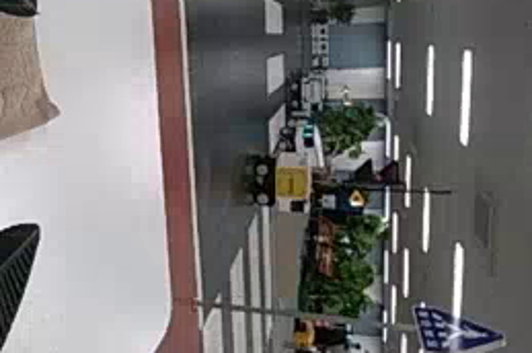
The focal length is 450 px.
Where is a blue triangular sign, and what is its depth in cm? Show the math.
Location: (457, 339)
Edge pixels: (420, 333), (502, 333)
Size in pixels = 502 - 420 = 82 px
Real size: about 50.6 cm
Distance = focal length * real size / size in pixels = 450 * 50.6 / 82 = 277.7 cm
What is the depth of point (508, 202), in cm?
448.7
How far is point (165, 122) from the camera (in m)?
2.96
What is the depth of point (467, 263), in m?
5.89
